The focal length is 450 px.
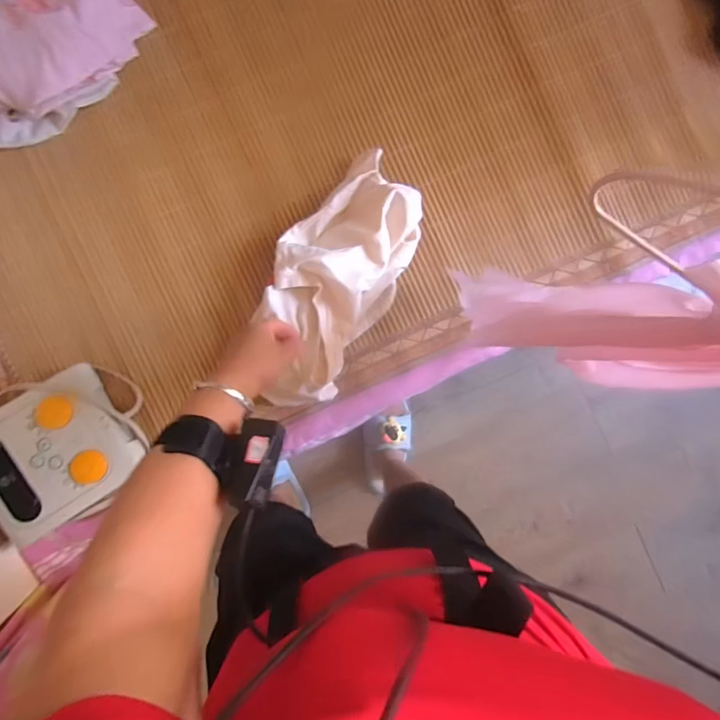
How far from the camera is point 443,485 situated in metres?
1.171

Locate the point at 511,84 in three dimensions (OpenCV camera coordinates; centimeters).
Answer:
(22.0, -41.4, 69.0)

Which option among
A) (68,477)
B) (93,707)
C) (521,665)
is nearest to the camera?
(93,707)

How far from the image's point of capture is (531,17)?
0.673 metres

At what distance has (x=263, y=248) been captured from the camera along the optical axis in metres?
0.649

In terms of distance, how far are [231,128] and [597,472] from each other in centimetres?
118.6

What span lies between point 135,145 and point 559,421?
3.680 feet

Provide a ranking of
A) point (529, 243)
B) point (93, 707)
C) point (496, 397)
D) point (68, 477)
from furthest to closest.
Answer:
point (496, 397) → point (529, 243) → point (68, 477) → point (93, 707)

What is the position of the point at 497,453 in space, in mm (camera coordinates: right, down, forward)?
(342, 237, 1211)

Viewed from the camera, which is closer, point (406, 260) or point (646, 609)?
point (406, 260)

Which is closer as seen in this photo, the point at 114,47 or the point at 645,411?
the point at 114,47

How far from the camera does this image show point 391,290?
0.658 metres

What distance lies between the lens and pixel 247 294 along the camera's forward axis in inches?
25.56

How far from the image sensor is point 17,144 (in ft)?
1.894

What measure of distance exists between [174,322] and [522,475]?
97.3 cm

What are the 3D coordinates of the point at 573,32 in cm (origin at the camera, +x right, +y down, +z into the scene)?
(30.8, -48.6, 69.1)

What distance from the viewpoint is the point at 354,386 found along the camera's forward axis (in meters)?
0.674

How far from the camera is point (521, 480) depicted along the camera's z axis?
1228mm

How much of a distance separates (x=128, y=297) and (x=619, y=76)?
2.608 feet

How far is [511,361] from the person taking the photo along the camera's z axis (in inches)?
45.44

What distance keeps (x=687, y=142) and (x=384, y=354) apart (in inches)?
21.46

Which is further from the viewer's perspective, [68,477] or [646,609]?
[646,609]

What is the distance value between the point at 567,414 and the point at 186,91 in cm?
110.3
